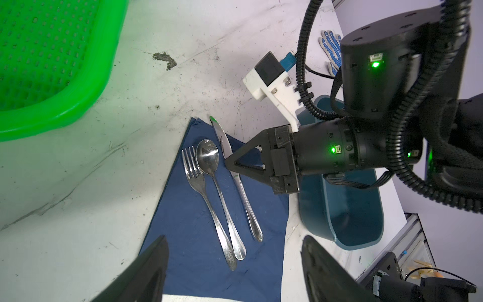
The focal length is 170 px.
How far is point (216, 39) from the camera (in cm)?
30.7
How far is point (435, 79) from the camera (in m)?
0.117
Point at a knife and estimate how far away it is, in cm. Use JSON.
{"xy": [222, 136], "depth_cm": 26.6}
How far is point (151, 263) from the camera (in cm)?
7.6
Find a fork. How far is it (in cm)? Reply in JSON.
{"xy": [195, 176], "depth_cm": 23.4}
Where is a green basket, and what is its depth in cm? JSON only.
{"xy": [59, 37], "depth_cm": 19.4}
